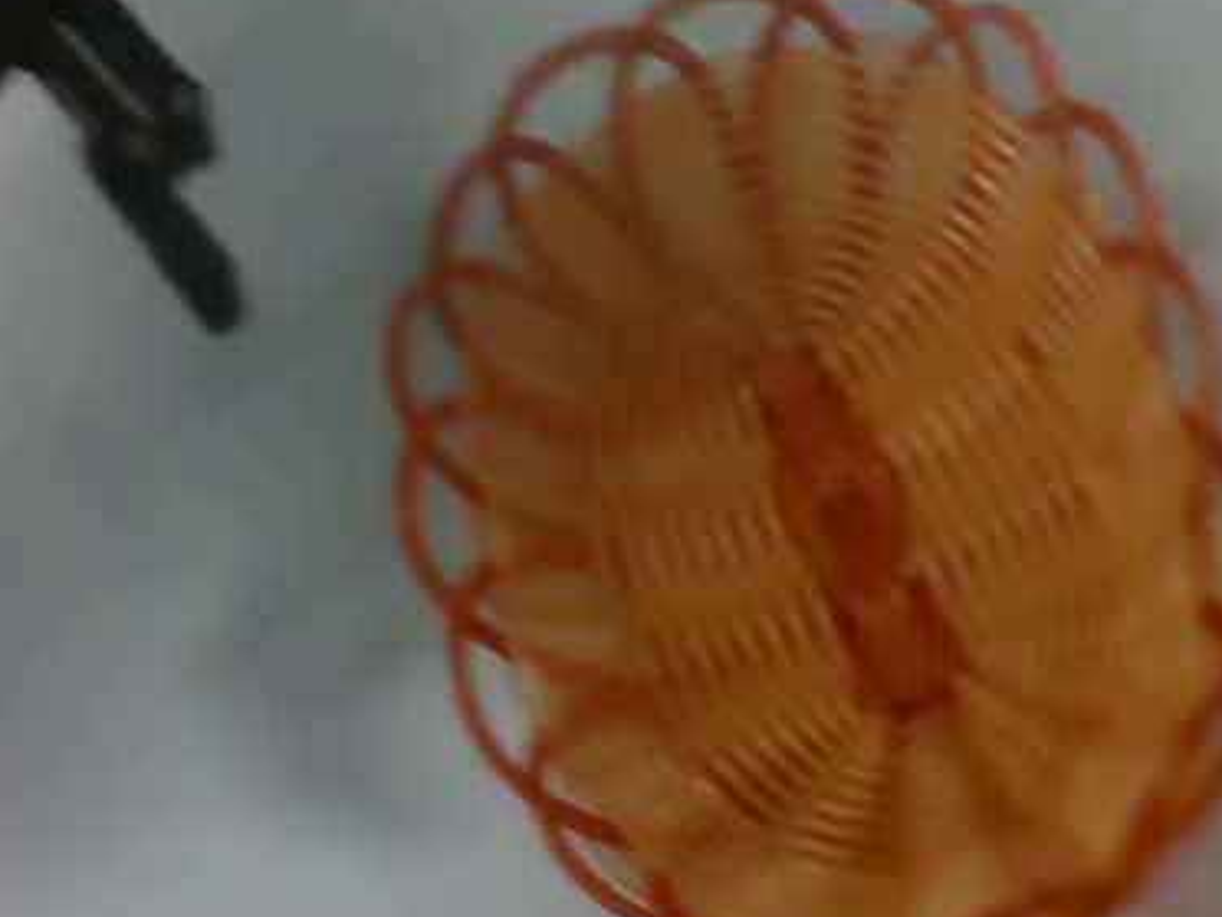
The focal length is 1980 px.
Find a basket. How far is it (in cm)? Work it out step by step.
Location: (832, 451)
Edge pixels: (447, 619), (1216, 350)
Size in pixels = √((1216 − 447)² + (619 − 350)²) = 815 px
True size ≈ 12.9 cm
Depth = focal length × true size ÷ size in pixels = 1980 × 12.9 ÷ 815 = 31.3 cm
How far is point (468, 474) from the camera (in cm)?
31.2
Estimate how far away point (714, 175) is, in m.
0.345
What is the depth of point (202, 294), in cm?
32.1
